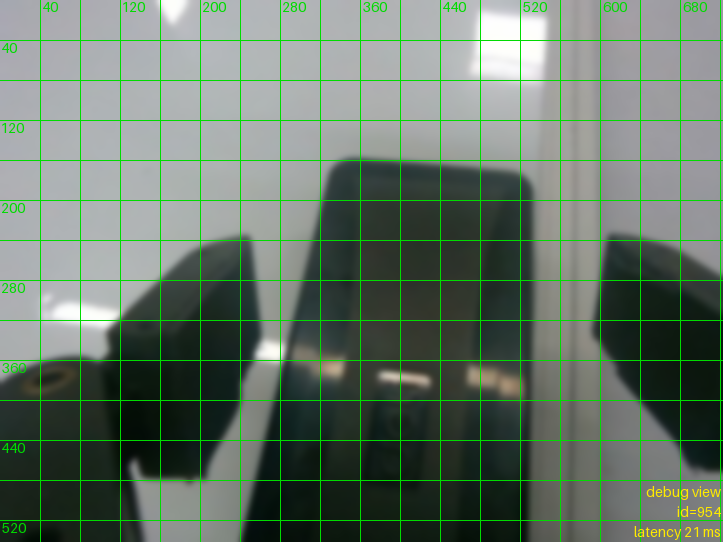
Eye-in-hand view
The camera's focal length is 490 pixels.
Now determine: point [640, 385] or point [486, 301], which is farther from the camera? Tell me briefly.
The farther one is point [486, 301].
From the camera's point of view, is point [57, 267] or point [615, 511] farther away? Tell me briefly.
Point [57, 267], I'd say.
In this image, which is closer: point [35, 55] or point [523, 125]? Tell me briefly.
Point [523, 125], it seems.
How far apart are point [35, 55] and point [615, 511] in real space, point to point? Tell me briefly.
Approximately 253 millimeters.
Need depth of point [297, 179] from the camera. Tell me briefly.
Close to 166 millimeters.
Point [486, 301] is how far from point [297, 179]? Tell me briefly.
85 millimeters or so.
